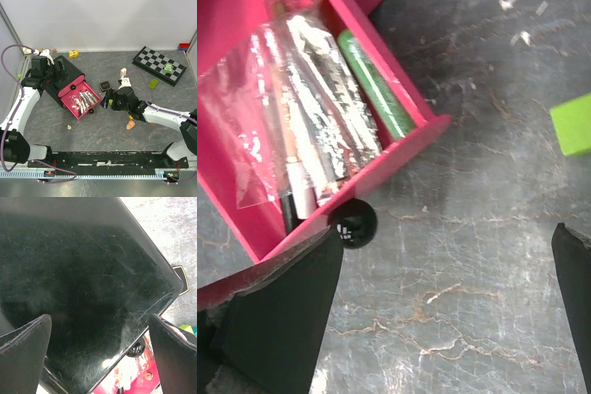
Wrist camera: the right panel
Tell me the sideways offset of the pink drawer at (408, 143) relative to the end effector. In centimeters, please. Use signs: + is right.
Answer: -1.9
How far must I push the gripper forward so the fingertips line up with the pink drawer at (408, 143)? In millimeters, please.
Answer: 51
